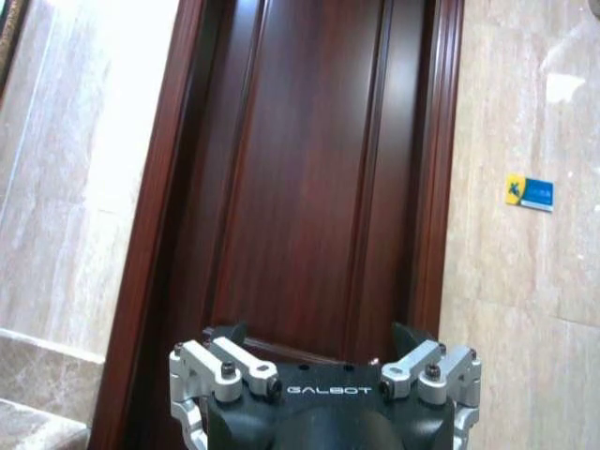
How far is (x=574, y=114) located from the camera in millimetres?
745

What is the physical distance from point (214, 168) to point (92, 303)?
38.9 cm

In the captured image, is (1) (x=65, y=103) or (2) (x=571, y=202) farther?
(1) (x=65, y=103)

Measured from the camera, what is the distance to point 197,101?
840 mm

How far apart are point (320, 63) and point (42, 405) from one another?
0.942 meters

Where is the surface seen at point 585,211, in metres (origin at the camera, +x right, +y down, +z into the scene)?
(0.669, -0.029, 0.708)

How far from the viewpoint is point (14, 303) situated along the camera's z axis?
0.735 meters

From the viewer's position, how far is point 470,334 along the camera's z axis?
0.680 metres

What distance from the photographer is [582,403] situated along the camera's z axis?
0.649 m

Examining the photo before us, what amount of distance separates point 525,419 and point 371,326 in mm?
353

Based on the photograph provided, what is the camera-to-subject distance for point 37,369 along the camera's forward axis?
0.694 m

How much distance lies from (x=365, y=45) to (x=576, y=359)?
0.784 m

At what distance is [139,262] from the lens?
724mm

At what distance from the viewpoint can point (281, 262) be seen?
2.688ft

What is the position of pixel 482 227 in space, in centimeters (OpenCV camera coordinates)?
(42.8, -0.1, 71.4)

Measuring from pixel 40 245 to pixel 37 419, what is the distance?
1.005 ft

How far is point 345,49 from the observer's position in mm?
898

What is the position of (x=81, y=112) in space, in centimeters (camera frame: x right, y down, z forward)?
(-59.0, -23.1, 81.2)

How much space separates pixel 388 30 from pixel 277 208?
518mm

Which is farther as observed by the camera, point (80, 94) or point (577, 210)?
point (80, 94)
